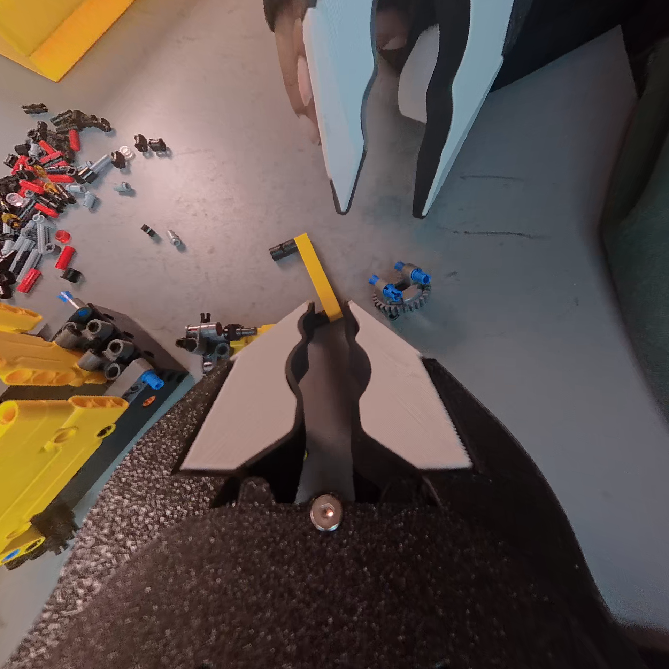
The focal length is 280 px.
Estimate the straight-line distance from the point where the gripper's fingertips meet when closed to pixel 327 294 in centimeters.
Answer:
0.8

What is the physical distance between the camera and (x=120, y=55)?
0.718ft

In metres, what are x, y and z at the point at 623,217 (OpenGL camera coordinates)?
(0.157, 0.063, -0.152)

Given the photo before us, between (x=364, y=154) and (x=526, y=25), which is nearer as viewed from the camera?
(x=364, y=154)

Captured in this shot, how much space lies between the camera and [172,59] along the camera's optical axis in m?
0.213

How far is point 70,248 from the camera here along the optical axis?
17.9 cm

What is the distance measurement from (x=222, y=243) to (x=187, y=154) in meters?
0.075

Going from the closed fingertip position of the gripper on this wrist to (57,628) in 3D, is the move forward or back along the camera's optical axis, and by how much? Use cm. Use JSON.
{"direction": "back", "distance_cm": 11.1}

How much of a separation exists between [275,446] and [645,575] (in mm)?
173

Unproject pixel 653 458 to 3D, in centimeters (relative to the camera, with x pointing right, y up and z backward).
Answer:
(14.6, -5.7, -12.8)

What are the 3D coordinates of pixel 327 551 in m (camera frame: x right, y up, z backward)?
(-0.001, -0.037, -0.047)

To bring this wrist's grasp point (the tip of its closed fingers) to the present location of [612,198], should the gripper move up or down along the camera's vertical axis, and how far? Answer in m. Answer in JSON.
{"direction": "up", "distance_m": 0.062}

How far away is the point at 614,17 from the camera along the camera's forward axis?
175 mm

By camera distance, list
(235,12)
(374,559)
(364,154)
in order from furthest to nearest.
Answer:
(235,12), (364,154), (374,559)

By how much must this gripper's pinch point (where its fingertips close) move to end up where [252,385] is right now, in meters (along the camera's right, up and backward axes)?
(-0.025, -0.030, 0.067)

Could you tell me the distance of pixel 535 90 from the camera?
0.583ft

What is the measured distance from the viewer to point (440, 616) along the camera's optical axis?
0.041m

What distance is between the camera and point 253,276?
0.551ft

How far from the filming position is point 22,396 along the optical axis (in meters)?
0.133

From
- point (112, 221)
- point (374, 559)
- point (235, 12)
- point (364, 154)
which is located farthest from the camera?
point (235, 12)

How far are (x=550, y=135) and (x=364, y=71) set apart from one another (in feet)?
0.461

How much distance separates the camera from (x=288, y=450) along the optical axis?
0.227 feet

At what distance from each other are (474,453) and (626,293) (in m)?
0.149

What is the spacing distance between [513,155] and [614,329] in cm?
11.4

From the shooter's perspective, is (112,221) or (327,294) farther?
(112,221)

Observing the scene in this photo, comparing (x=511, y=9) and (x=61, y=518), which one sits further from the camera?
(x=61, y=518)

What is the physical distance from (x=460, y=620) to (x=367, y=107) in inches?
9.53
